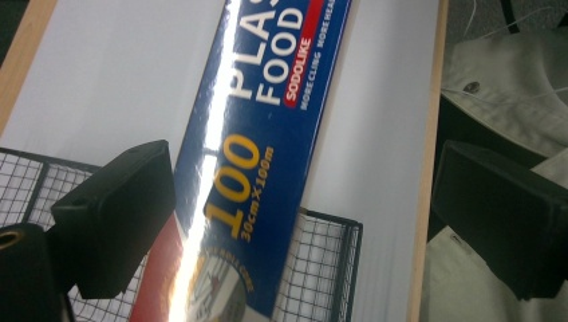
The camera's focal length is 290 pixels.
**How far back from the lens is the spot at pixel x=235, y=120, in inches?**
4.7in

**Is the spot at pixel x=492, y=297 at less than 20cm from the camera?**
Nope

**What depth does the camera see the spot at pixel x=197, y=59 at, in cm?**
35.4cm

